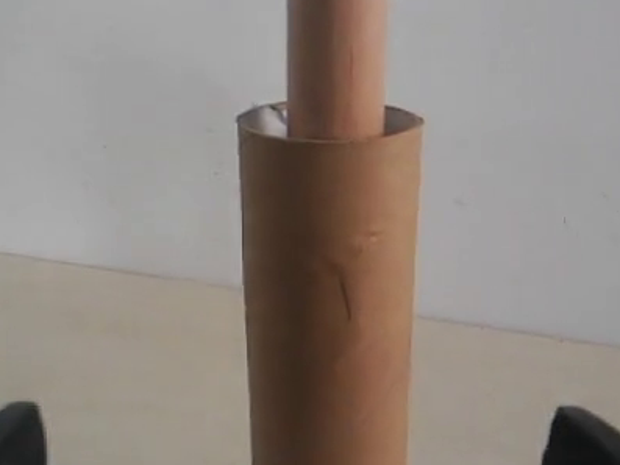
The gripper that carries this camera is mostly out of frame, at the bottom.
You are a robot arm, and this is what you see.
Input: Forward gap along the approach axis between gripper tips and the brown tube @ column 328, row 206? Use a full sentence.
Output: Along the gripper's pointing direction, the brown tube @ column 328, row 206 lies ahead of the fingertips by 3.0 inches.
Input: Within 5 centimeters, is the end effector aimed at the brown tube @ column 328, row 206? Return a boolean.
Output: true
